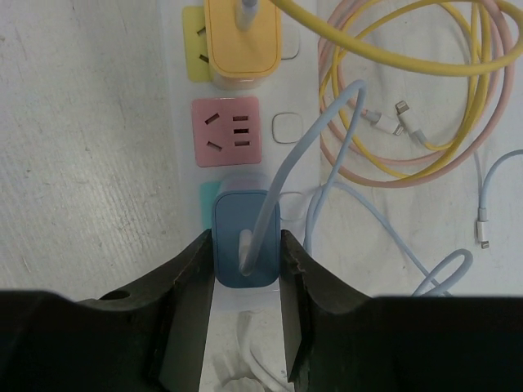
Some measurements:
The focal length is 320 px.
<question>Is the gripper opening of 2 cm too narrow to fit around the free pink socket near (225,122)?</question>
<answer>Yes.</answer>
<question>Should the blue charger plug near (242,193) go down or up in the frame in order to reach the white power strip near (289,91)?</question>
<answer>Up.</answer>
<question>Please state how far the free pink socket near (225,122) has to travel left/right, up/down and forward/back, in directions relative to the camera, to get to the blue charger plug near (242,193). I need it in cm.</question>
<answer>Right 1.0 cm, down 3.5 cm, back 3.2 cm.</answer>
